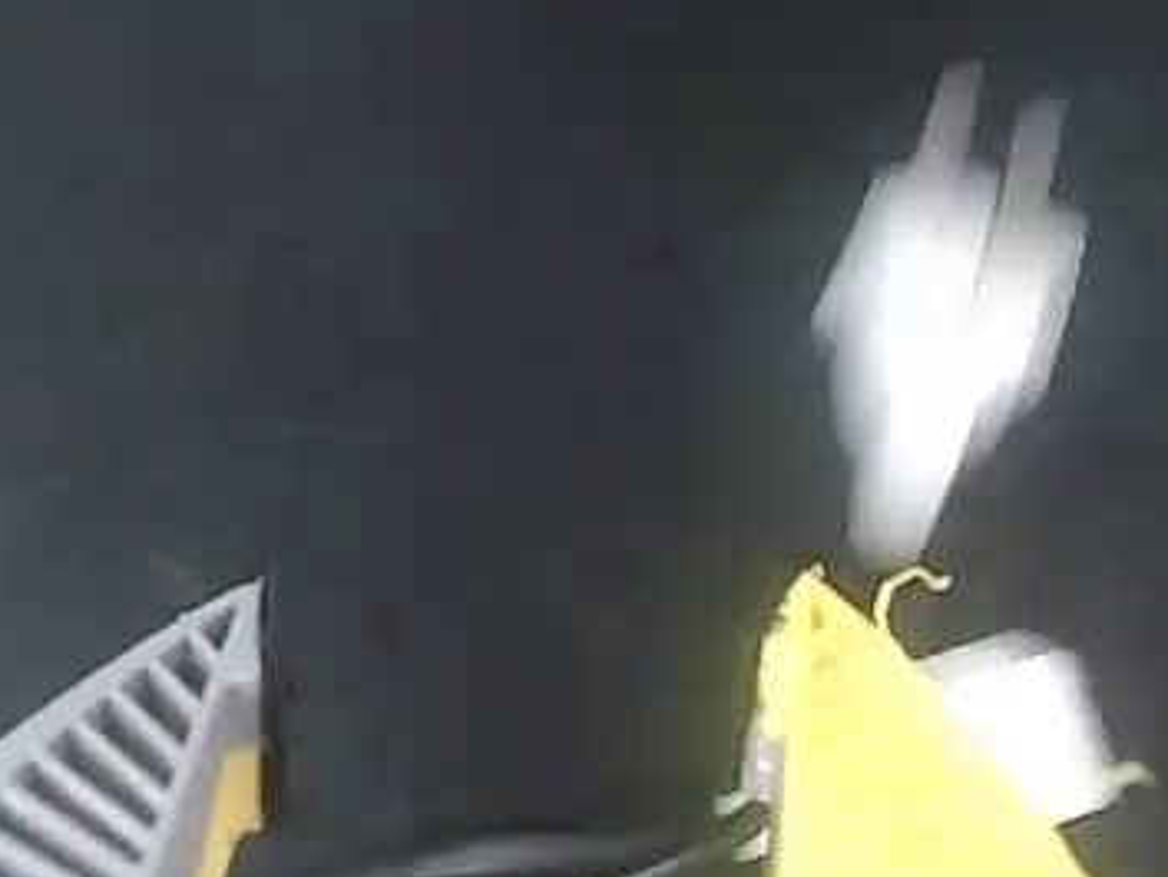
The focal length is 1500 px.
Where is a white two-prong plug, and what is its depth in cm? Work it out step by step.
Position in the image: (934, 312)
Opposite edges: (847, 534), (1039, 101)
Span in the image = sqrt((1039 - 847)^2 + (534 - 101)^2) = 474 px
True span: about 8.4 cm
Distance from the camera = focal length * true span / span in the image = 1500 * 8.4 / 474 = 26.6 cm
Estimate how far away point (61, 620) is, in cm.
25.7
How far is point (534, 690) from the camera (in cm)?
26.3
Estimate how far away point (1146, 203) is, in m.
0.27
